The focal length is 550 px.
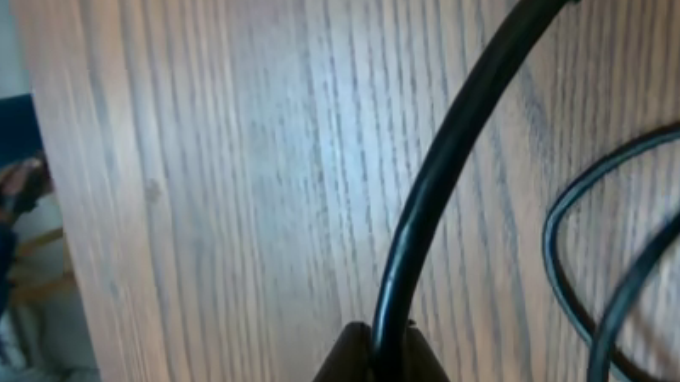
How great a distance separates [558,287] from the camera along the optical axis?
176 mm

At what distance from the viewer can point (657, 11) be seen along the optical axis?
13.6 cm

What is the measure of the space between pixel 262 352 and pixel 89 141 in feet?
0.449

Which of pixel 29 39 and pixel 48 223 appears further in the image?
pixel 48 223

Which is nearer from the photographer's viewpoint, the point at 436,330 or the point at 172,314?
the point at 436,330

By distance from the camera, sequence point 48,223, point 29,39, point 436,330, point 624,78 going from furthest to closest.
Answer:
1. point 48,223
2. point 29,39
3. point 436,330
4. point 624,78

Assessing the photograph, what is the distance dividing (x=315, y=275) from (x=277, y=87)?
79 millimetres

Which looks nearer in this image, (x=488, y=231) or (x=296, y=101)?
(x=488, y=231)

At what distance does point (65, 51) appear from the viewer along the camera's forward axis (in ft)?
0.912

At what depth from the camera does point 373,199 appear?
0.206 m

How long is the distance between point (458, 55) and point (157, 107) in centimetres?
14.5

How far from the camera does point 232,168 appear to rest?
0.788ft

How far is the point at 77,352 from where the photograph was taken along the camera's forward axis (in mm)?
1800

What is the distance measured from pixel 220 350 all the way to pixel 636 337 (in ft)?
0.634

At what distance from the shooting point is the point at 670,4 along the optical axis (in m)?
0.134

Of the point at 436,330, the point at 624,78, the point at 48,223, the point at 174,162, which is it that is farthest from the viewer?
the point at 48,223

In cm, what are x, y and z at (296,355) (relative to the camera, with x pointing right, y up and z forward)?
(-1.9, -7.3, 25.5)

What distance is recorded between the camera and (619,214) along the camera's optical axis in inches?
6.22

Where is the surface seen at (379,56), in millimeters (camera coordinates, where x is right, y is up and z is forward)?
(14, 46, 185)

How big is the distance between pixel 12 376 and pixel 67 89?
2.009 metres

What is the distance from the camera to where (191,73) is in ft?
0.774

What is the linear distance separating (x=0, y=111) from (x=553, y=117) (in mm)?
1078

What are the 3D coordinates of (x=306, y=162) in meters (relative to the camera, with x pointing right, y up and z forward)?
(-0.012, 0.011, 0.217)
